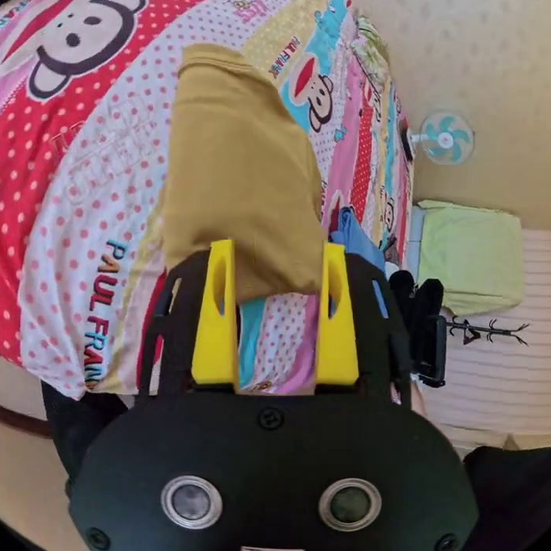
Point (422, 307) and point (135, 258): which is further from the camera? point (422, 307)
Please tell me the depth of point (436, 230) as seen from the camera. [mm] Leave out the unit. 1597
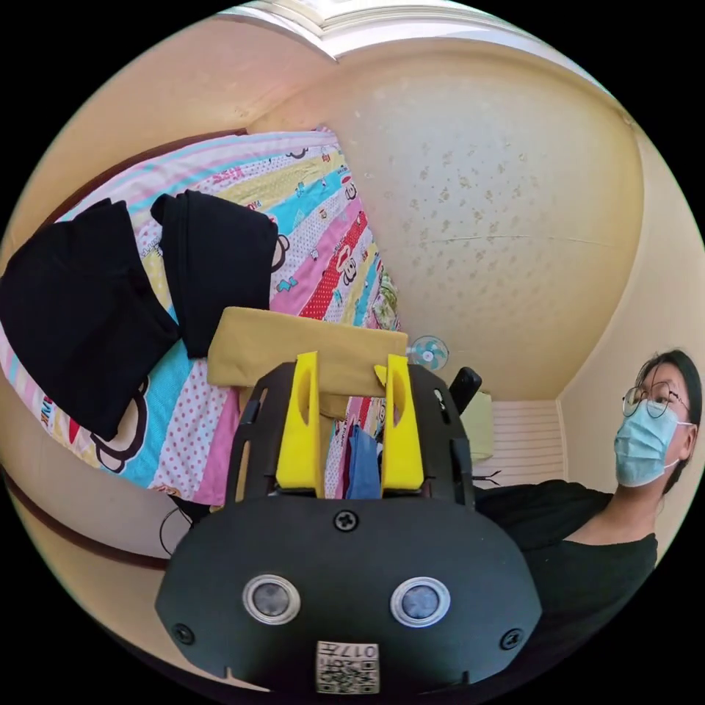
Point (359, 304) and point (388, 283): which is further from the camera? point (388, 283)
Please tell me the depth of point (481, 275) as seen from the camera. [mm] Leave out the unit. 1260
